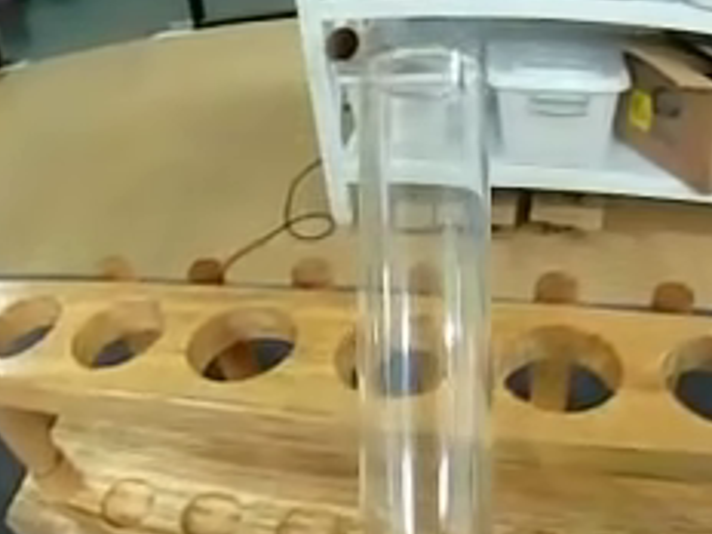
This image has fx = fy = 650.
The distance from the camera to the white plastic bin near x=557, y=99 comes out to 50.1 in.
